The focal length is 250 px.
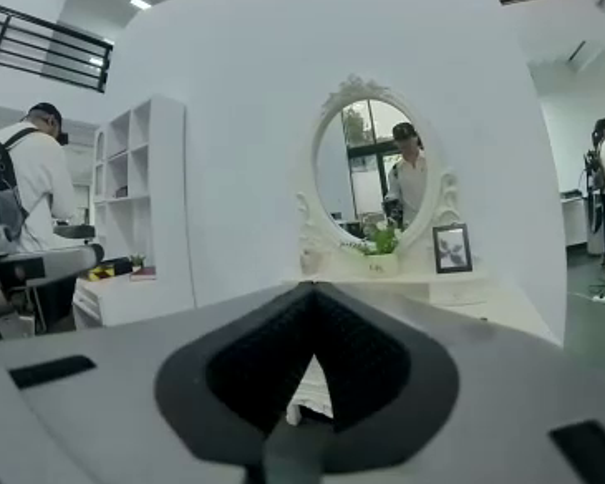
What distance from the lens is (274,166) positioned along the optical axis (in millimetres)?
1193

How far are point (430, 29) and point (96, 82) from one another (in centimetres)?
440.7

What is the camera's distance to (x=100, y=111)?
8.723 feet

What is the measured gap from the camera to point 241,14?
3.900 ft

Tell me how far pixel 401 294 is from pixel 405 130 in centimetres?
61.6

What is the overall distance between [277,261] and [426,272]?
0.689 m

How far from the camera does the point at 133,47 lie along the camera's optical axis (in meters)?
2.103

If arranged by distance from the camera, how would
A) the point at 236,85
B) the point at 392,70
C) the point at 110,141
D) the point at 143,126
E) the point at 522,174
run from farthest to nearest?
the point at 110,141
the point at 143,126
the point at 236,85
the point at 392,70
the point at 522,174

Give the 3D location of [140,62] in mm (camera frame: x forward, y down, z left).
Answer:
(1973, -1805, 1830)

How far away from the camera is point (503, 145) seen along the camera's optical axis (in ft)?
2.225

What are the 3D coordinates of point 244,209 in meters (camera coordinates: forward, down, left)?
(1.336, -0.166, 0.313)

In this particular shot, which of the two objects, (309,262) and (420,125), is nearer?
(420,125)

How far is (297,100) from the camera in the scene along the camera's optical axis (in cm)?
106.5

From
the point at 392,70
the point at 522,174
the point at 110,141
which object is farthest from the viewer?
the point at 110,141

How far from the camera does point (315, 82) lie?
3.269 ft

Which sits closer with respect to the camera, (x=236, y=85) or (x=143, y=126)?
(x=236, y=85)

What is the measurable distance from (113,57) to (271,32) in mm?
3263

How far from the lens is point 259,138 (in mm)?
1223

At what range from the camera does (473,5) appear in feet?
1.895

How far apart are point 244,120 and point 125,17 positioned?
16.484 feet

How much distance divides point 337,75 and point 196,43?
1.365m

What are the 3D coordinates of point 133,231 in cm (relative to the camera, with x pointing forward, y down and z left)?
(191.2, -2.0, 139.9)

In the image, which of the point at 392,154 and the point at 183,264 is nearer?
the point at 392,154
